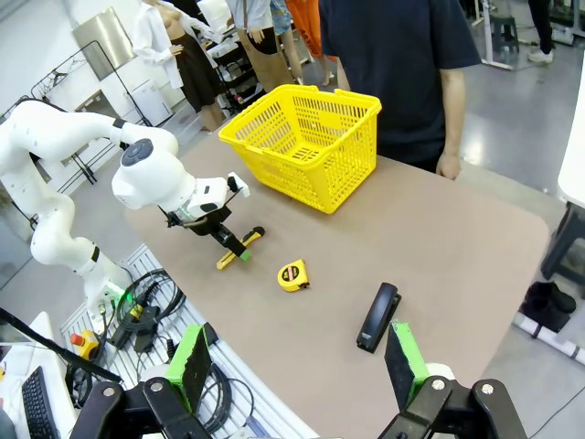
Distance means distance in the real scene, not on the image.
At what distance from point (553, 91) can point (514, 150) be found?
43.04 inches

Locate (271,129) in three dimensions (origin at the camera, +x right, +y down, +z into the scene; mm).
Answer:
(-57, -275, 907)

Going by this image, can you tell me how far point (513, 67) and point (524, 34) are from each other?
1.071m

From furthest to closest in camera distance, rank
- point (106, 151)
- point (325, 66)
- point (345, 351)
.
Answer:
1. point (106, 151)
2. point (325, 66)
3. point (345, 351)

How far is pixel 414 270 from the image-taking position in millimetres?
601

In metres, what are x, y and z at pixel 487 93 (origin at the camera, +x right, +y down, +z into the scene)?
(1.700, -1.161, 2.379)

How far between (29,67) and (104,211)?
2134mm

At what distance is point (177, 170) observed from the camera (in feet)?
1.865

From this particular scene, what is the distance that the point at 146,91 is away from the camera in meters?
3.679

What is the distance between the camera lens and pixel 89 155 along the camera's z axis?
370.8 centimetres

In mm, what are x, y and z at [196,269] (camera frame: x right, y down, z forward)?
(-239, 105, 799)

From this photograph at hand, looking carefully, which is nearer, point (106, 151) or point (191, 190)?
point (191, 190)

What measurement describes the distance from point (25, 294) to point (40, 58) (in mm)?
2722

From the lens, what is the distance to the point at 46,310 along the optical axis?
2337mm

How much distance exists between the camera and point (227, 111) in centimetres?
319.8

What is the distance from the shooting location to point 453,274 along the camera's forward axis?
22.27 inches

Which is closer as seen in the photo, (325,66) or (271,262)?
(271,262)

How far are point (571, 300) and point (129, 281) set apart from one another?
179.8cm

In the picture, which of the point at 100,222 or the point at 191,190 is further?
the point at 100,222

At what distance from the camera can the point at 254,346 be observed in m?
0.609

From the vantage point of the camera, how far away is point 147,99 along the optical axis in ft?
12.234

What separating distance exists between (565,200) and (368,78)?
61.95 inches

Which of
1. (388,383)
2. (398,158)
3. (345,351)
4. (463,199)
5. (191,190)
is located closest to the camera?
(388,383)
